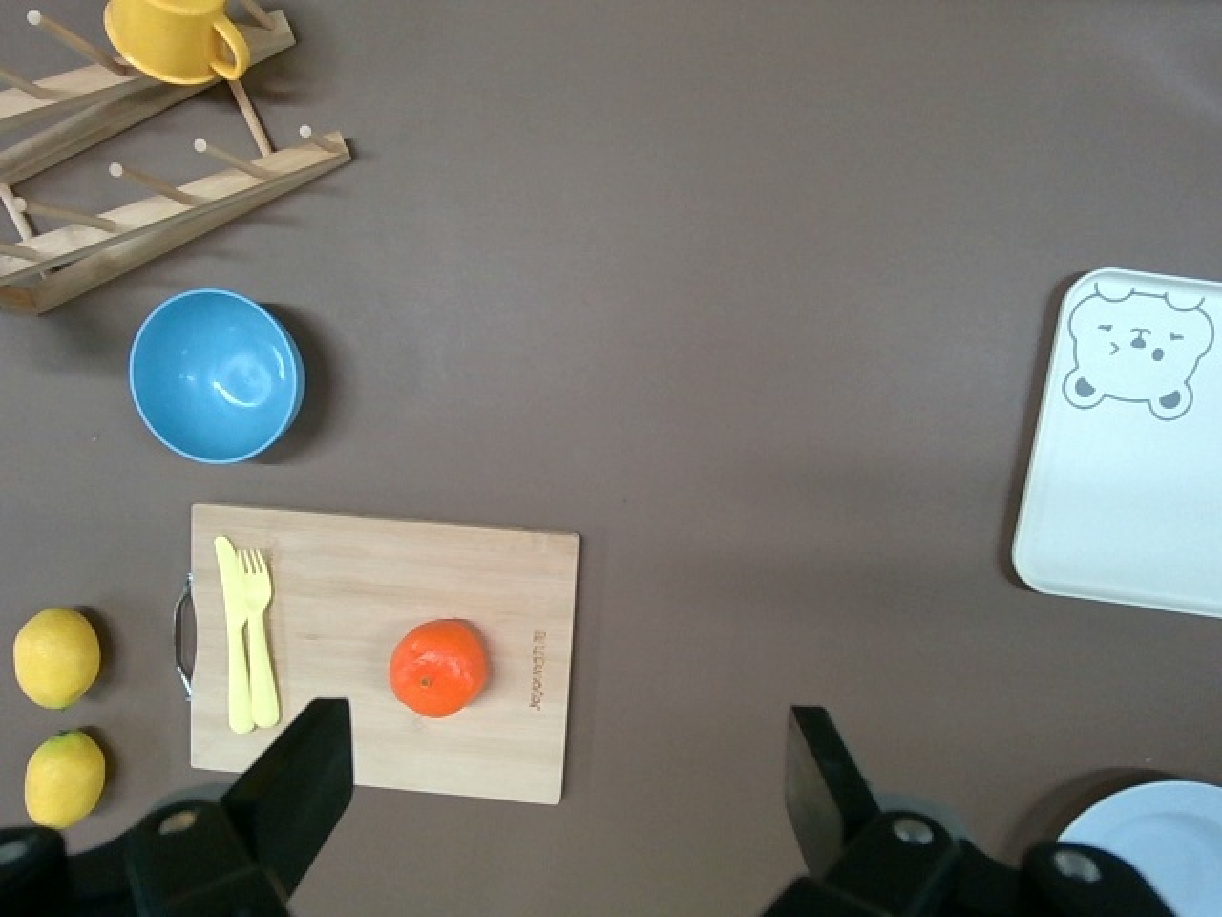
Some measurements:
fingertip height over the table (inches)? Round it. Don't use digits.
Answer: eighteen inches
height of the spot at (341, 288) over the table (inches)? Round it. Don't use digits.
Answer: zero inches
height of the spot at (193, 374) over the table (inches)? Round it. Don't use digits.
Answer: one inch
